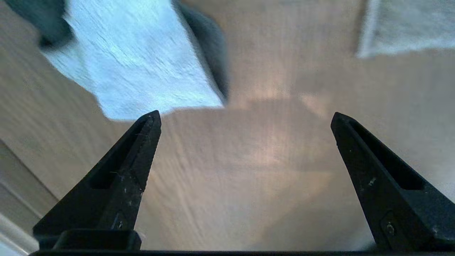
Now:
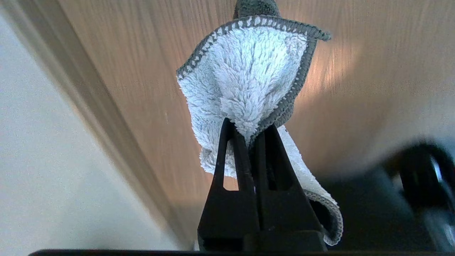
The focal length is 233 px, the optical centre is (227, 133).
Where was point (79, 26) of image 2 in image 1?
[41, 180]
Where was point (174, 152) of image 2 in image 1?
out of view
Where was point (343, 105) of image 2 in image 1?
[320, 213]
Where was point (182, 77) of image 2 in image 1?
moved
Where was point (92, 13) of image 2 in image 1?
[55, 170]
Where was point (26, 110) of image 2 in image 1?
out of view
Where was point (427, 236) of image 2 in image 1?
out of view
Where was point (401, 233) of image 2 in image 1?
out of view
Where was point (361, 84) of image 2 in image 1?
[334, 198]
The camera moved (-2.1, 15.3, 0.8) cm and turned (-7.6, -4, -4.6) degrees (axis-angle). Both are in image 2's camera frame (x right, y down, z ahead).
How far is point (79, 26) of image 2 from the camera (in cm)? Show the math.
Match in image 1: (41, 180)
Lens distortion: small
Without the rotation = (41, 180) rotated by (7.6, 4, 4.6) degrees = (67, 134)
Parallax in y = 134 − 26 = 108 px
Pixels from centre = 134 − 133 = 1 px
Depth = (focal length × move down − pixels from centre × move ahead) ÷ parallax = (233 × 15.3 − 1 × 0.8) ÷ 108 = (3564.9 − 0.8) ÷ 108 = 3564.1 ÷ 108 = 33.0 cm
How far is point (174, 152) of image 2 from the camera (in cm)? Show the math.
Match in image 1: out of view, so can't triangulate
Depth ≈ 53.3 cm
